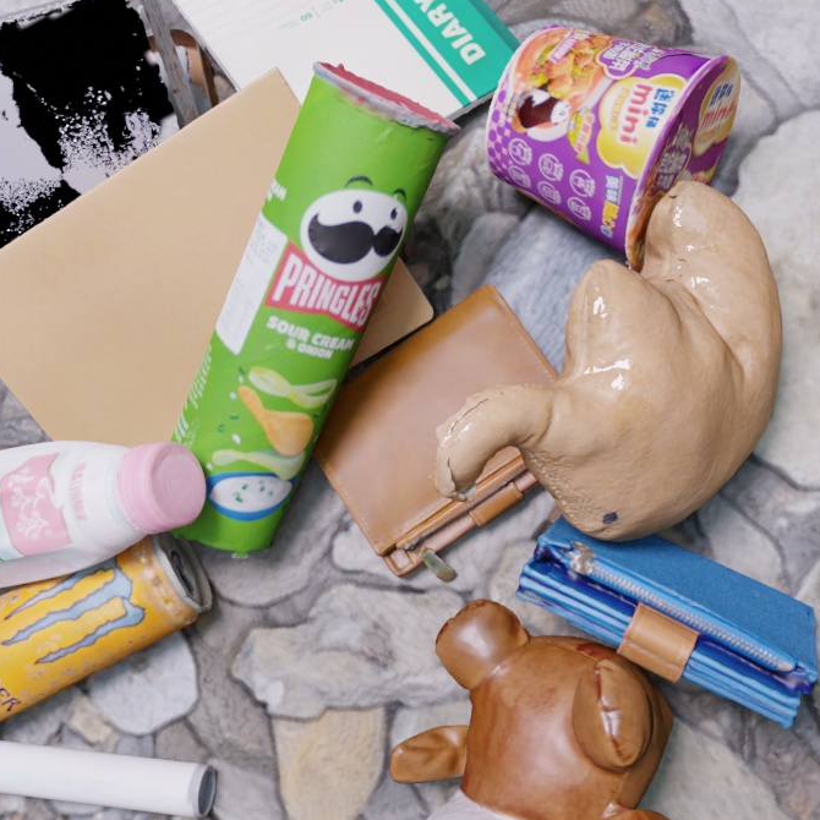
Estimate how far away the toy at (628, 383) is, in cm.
50.5
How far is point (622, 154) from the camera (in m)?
0.526
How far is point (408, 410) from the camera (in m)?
0.567
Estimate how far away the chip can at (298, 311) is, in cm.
54.2
